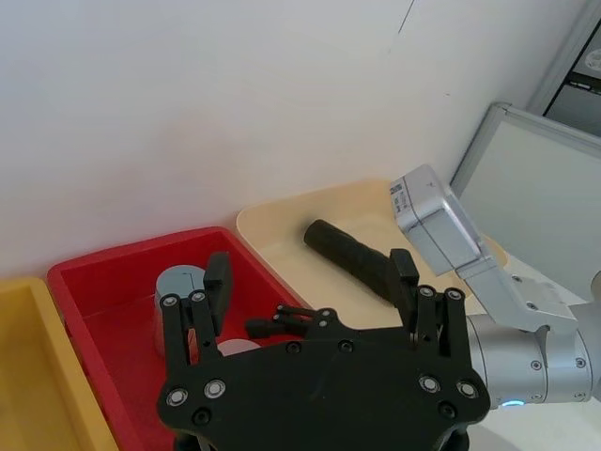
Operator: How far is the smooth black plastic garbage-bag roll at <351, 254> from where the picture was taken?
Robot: 51.7 centimetres
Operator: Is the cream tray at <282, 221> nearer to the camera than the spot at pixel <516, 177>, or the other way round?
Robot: the cream tray at <282, 221>
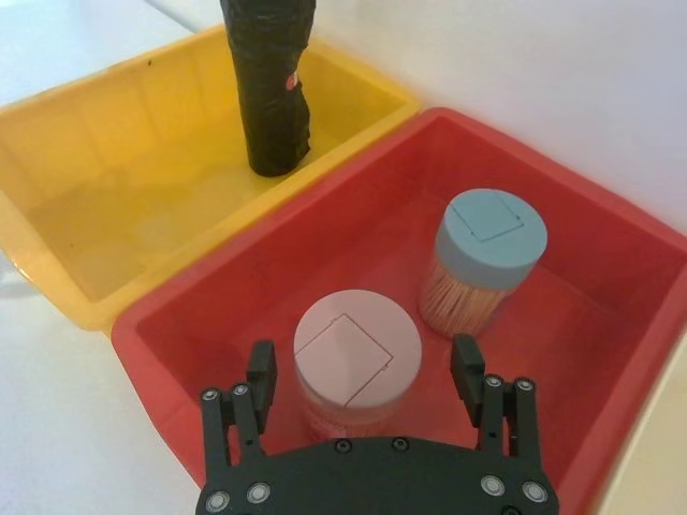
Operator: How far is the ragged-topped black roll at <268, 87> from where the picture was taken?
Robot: 26.7 centimetres
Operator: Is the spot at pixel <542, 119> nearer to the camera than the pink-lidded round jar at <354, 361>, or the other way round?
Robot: the pink-lidded round jar at <354, 361>
